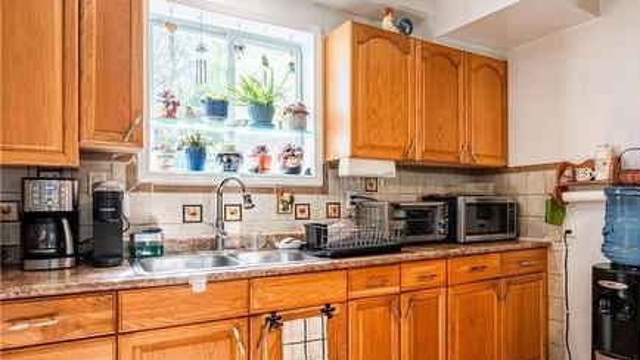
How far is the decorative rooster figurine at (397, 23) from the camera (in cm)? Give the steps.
Edges: (382, 17), (413, 27)
True size ~ 21.4 cm
Size in pixels = sqrt((413 - 382)**2 + (27 - 17)**2) = 33 px
Focal length ~ 420 px
Distance = focal length * true size / size in pixels = 420 * 21.4 / 33 = 272.4 cm
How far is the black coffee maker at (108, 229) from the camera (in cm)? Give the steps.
Edges: (108, 181), (108, 266)
True size ~ 35.8 cm
Size in pixels = 266 - 181 = 85 px
Distance = focal length * true size / size in pixels = 420 * 35.8 / 85 = 176.9 cm
